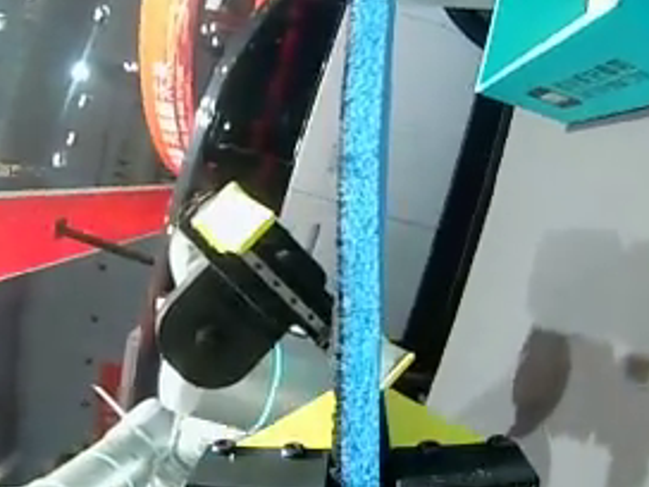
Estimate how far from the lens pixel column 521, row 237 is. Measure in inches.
It's about 28.1 inches away.
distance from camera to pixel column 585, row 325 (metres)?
I'd estimate 0.469 metres.
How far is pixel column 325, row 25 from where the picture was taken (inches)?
Roughly 102.7 inches from the viewpoint.
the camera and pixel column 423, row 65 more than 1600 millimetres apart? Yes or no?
yes
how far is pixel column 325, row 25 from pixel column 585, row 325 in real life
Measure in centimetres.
Around 251.2 centimetres.
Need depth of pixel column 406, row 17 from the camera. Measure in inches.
Its depth is about 96.1 inches.
